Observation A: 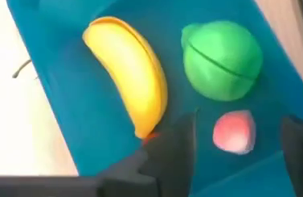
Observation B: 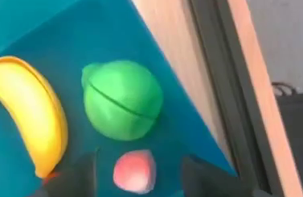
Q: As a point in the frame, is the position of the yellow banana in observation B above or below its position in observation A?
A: below
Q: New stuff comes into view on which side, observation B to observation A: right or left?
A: left
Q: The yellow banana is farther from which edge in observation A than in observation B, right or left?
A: left
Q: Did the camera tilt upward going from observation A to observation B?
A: yes
